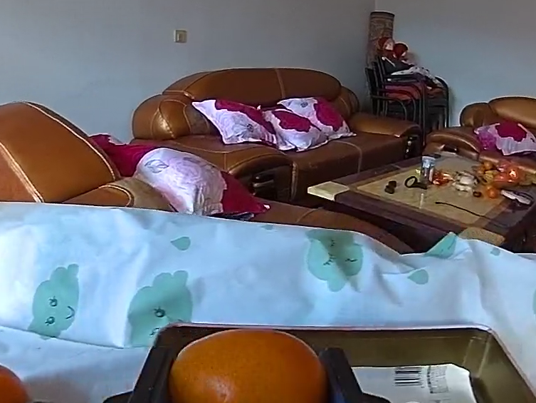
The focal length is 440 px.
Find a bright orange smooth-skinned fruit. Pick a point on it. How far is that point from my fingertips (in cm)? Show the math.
Where the fingertips would meet: at (246, 367), depth ≈ 12.9 cm
Bright orange smooth-skinned fruit: at (248, 391), depth ≈ 9.6 cm
Ahead = object depth - fingertip depth = 9.6 - 12.9 = -3.3 cm
Right of the fingertips ≈ 0.0 cm
Down from the fingertips ≈ -0.4 cm
Straight-line distance = √(ahead² + right² + down²) = √((-3.3)² + 0.0² + (-0.4)²) = 3.3 cm
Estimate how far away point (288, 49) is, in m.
3.40
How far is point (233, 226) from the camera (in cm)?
32.2
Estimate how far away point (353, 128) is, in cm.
331.1
